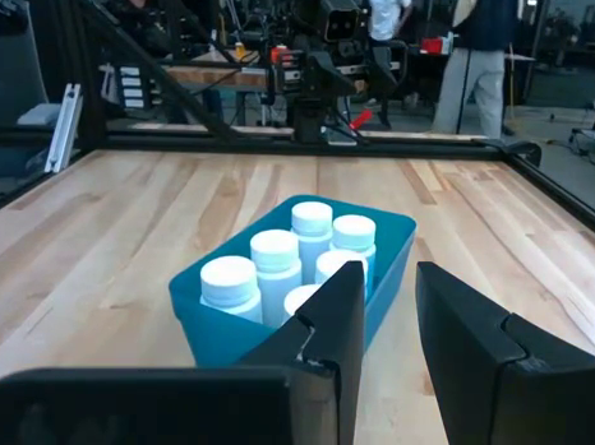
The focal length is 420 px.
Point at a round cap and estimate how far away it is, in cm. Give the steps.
Position in the image: (275, 242)
Opposite edges: (252, 251), (298, 251)
Span in the image = 298 − 252 = 46 px
Physical span ≈ 3.2 cm
Distance = focal length × physical span ÷ span in the image = 420 × 3.2 ÷ 46 = 29.2 cm
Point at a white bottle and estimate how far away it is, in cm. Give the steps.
Position in the image: (231, 296)
Opposite edges: (202, 290), (258, 290)
Span in the image = 258 − 202 = 56 px
Physical span ≈ 3.5 cm
Distance = focal length × physical span ÷ span in the image = 420 × 3.5 ÷ 56 = 26.2 cm
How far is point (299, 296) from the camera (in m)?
0.246
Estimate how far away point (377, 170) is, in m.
0.693
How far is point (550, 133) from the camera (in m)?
4.765
